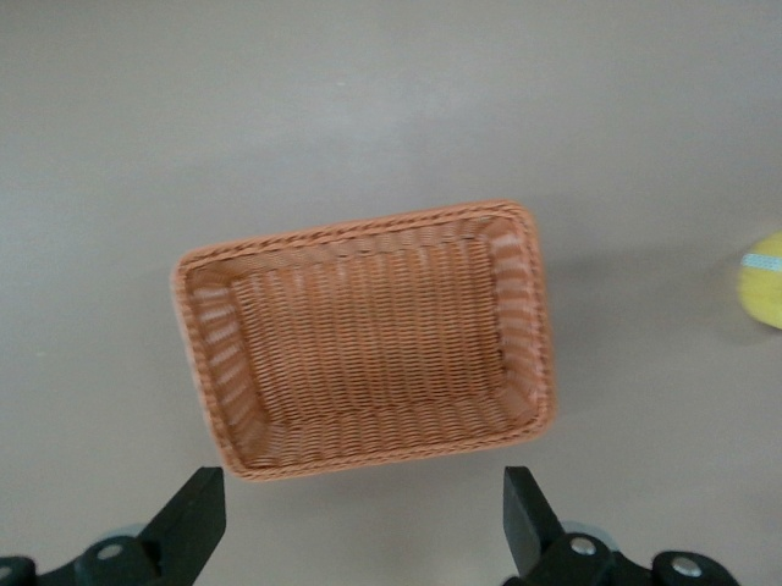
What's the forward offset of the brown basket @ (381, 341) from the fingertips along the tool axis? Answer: 34.6 cm
